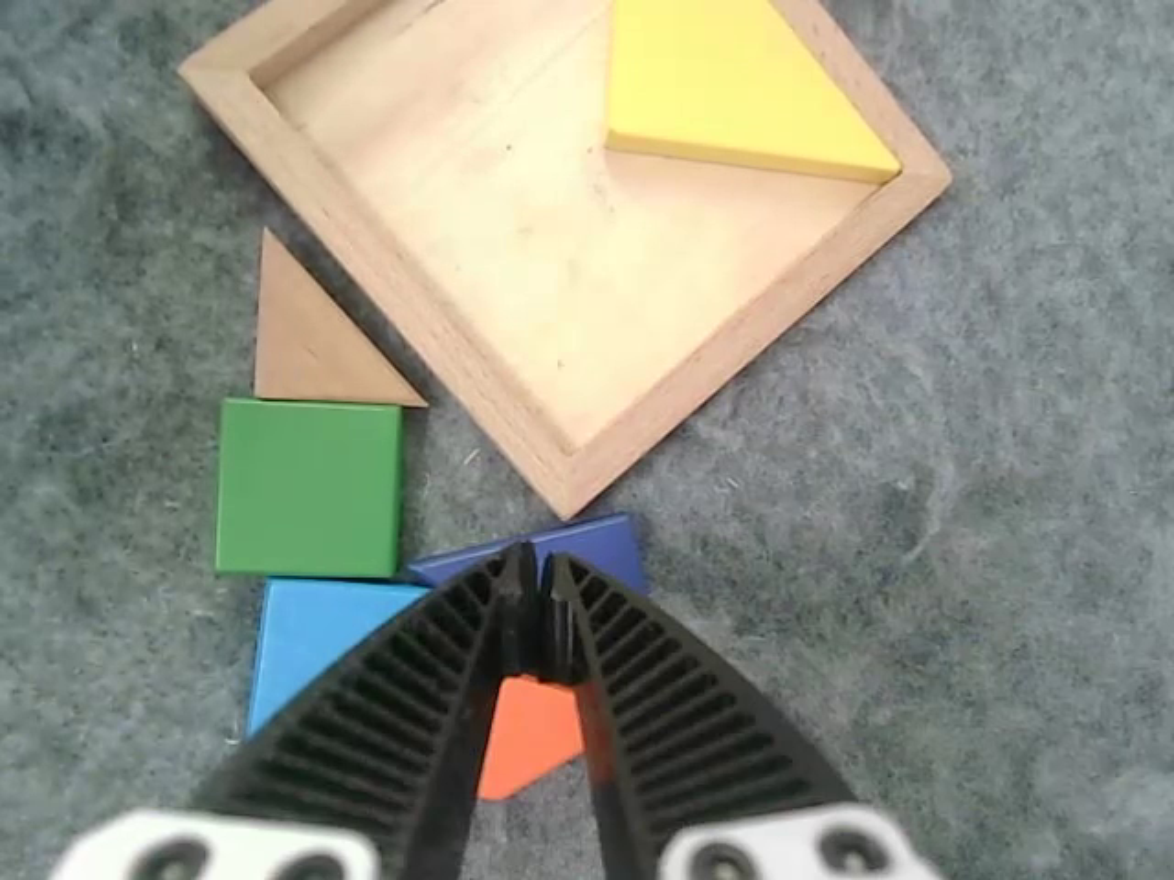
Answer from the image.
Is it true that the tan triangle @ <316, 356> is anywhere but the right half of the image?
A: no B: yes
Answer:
B
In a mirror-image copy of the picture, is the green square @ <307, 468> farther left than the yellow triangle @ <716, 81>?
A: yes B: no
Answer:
B
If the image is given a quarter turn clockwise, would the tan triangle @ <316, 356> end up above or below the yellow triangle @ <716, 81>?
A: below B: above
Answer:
B
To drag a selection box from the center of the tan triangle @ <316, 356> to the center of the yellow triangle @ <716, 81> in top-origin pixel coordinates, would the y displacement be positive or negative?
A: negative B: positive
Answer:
A
